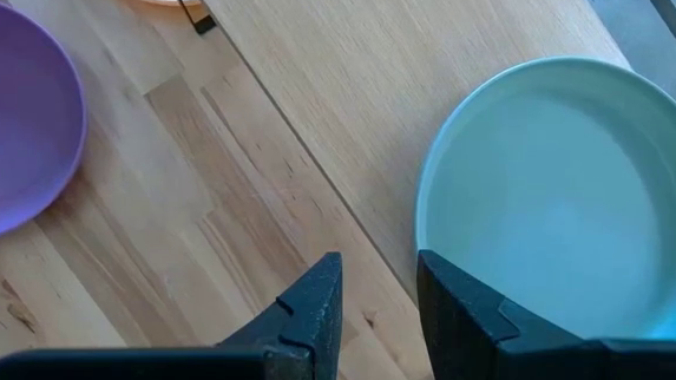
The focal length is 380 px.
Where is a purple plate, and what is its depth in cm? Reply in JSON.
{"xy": [23, 103], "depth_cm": 32.0}
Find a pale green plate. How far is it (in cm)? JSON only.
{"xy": [568, 190], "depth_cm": 22.4}
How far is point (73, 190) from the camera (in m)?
0.33
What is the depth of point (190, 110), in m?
0.34
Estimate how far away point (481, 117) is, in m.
0.21
